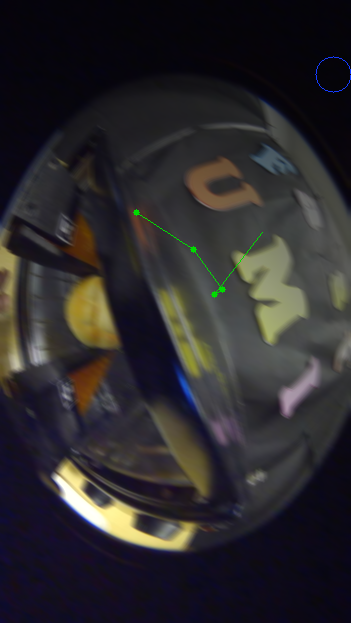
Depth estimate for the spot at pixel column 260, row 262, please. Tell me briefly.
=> That's 18.2 inches.
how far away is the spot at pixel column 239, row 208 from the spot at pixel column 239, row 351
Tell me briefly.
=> Close to 20.6 inches.
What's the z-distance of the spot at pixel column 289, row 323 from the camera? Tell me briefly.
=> The camera is 17.5 inches from the spot at pixel column 289, row 323.
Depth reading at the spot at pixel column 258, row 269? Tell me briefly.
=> Looks like 18.3 inches.
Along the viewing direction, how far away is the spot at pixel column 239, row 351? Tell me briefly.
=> Maybe 18.8 inches.
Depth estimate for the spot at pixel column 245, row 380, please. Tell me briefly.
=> Around 18.4 inches.
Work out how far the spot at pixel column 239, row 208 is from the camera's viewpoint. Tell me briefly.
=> 18.3 inches or so.
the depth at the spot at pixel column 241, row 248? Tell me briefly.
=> 18.5 inches from the camera.
